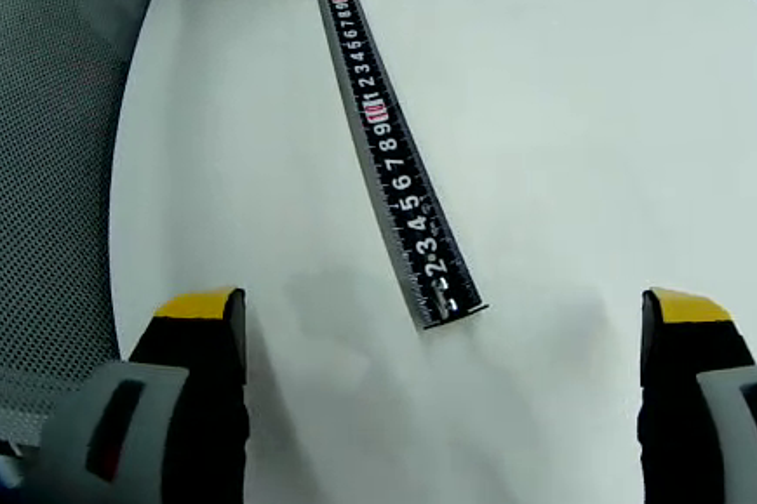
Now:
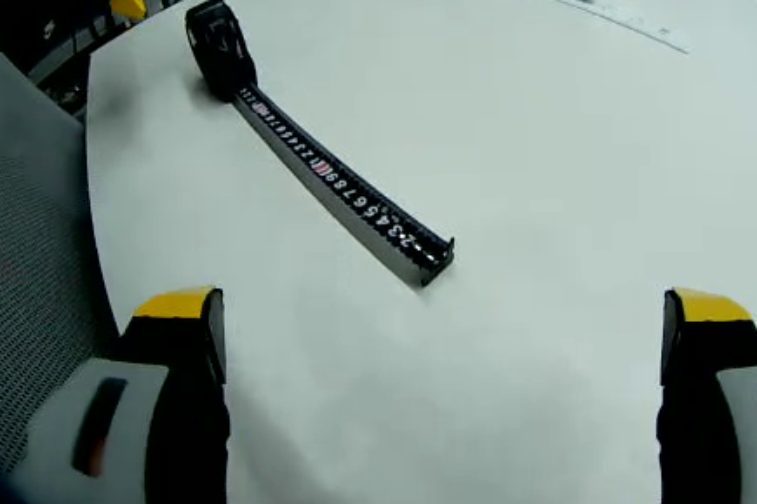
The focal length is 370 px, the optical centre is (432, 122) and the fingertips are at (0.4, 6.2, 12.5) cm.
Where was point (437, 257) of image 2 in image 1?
[459, 305]
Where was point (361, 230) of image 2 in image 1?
[385, 225]
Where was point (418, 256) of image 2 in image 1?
[435, 301]
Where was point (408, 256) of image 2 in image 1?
[423, 292]
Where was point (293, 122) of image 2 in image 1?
[368, 30]
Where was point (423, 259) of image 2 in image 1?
[440, 308]
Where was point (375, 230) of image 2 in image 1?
[400, 235]
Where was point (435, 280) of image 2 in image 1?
[450, 330]
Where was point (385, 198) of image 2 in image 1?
[432, 193]
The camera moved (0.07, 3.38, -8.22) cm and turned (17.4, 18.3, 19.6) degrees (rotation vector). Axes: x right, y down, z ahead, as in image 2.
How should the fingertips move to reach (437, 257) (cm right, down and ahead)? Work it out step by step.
In image 1: (459, 305)
Lens distortion: large, but it mostly cancels out here
Without the rotation = (459, 305) rotated by (-17.4, -18.3, -19.6) degrees = (430, 469)
Parallax in y = 469 − 257 = 212 px
Pixels from centre = 469 − 122 = 347 px
Depth = (focal length × move down − pixels from centre × move ahead) / parallax = (370 × 3.38 − 347 × (-8.22)) / 212 = (1250.6 − (-2852.34)) / 212 = 4102.94 / 212 = 19.4 cm
Right of the camera ≈ 0.3 cm
Down from the camera ≈ 7.4 cm
Offset = (right, down, depth) − fingertips = (0.3, 7.4, 19.4) − (0.4, 6.2, 12.5) = (-0.1, 1.2, 6.9) cm
Is that point where the fingertips would close? no
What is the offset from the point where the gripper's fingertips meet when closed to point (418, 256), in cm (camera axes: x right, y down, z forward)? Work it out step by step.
In image 1: (435, 301)
Lens distortion: large, but it mostly cancels out here
Without the rotation = (435, 301) rotated by (-17.4, -18.3, -19.6) degrees = (402, 482)
Parallax in y = 482 − 256 = 226 px
Pixels from centre = 482 − 122 = 360 px
Depth = (focal length × move down − pixels from centre × move ahead) / parallax = (370 × 3.38 − 360 × (-8.22)) / 226 = (1250.6 − (-2959.2)) / 226 = 4209.8 / 226 = 18.6 cm
Right of the camera ≈ -0.7 cm
Down from the camera ≈ 7.1 cm
Offset = (right, down, depth) − fingertips = (-0.7, 7.1, 18.6) − (0.4, 6.2, 12.5) = (-1.1, 0.9, 6.1) cm
Is that point where the fingertips would close? no
